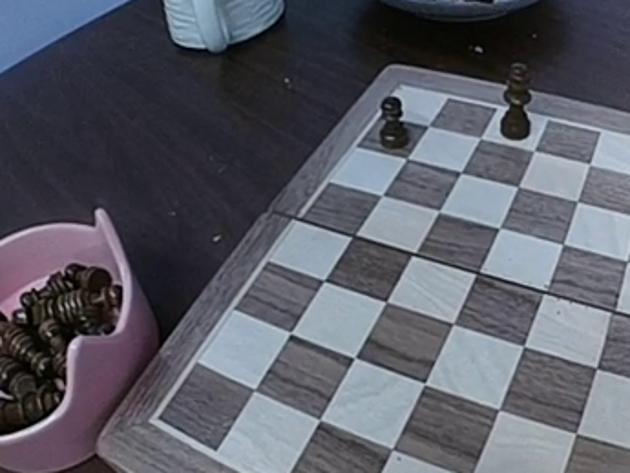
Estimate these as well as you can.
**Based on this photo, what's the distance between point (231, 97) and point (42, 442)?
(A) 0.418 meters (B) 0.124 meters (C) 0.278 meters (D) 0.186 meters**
(C) 0.278 meters

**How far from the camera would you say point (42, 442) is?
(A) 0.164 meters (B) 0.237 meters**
(B) 0.237 meters

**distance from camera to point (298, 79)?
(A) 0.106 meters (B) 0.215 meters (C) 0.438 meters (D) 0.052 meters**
(C) 0.438 meters

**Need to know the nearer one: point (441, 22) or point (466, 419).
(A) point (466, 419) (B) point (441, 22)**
(A) point (466, 419)

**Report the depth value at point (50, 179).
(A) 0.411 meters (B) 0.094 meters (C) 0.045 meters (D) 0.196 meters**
(A) 0.411 meters

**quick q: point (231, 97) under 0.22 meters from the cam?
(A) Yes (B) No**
(B) No

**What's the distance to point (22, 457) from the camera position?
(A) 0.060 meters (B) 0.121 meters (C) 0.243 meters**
(C) 0.243 meters

